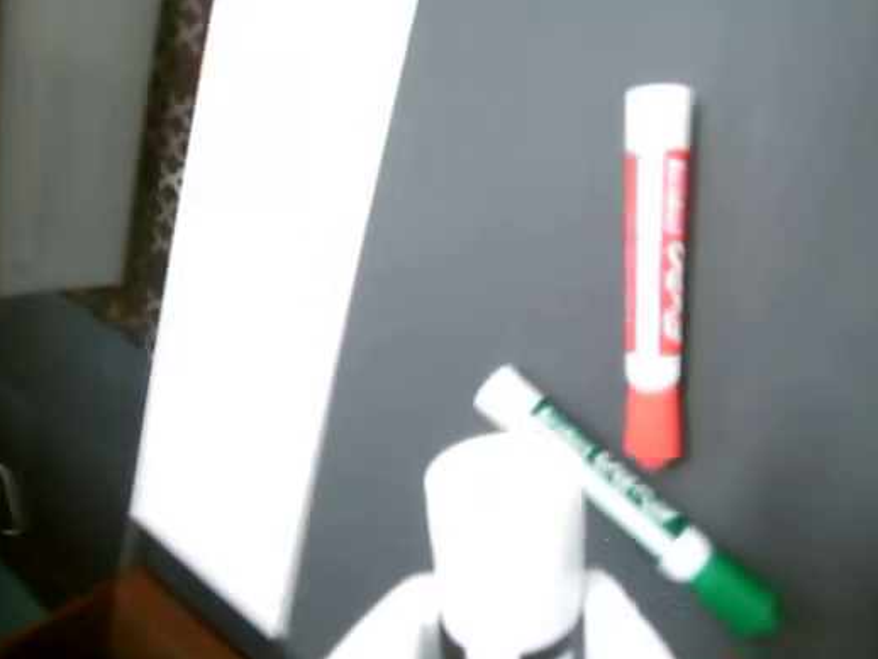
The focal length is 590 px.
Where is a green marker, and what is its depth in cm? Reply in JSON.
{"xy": [683, 553], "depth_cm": 19.5}
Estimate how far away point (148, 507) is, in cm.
38.9
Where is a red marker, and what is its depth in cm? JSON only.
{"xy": [660, 107], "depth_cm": 18.3}
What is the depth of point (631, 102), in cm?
18.7
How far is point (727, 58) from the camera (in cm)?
18.7
